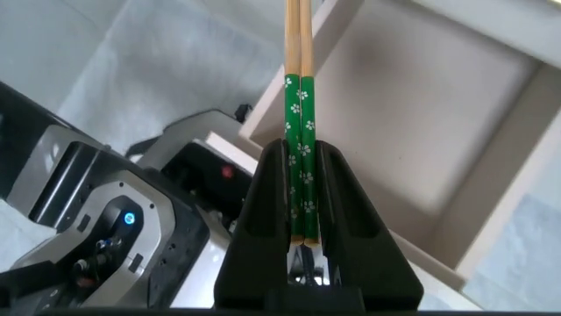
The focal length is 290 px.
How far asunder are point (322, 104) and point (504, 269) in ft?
2.361

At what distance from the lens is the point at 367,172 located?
512mm

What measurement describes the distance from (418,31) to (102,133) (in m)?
1.089

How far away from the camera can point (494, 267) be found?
2.580 feet

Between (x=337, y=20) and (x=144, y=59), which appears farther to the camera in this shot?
(x=144, y=59)

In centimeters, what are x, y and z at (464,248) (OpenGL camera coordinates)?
(22.8, -11.3, -35.3)

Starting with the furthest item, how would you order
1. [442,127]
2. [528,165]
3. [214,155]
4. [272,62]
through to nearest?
[272,62], [214,155], [442,127], [528,165]

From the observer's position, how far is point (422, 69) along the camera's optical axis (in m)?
0.501

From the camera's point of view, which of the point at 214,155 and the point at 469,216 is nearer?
the point at 469,216

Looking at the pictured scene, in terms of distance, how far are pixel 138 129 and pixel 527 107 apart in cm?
107.9

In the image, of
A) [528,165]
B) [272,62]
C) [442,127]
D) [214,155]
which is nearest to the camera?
[528,165]

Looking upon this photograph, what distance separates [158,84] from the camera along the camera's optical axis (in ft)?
3.357

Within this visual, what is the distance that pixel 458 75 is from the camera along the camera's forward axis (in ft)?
1.608

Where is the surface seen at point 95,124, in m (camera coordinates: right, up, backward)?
(-0.699, 0.127, -1.082)

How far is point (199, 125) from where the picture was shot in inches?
27.80

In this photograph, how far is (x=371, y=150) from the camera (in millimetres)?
512

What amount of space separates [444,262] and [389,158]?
0.625ft

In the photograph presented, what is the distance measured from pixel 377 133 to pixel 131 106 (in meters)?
0.904

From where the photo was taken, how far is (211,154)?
2.322 ft

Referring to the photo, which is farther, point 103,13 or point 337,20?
point 103,13

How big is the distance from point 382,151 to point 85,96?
1.117 metres

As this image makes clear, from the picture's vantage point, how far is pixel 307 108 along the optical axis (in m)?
0.128

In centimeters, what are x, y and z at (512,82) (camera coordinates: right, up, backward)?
(38.9, 12.5, -47.5)
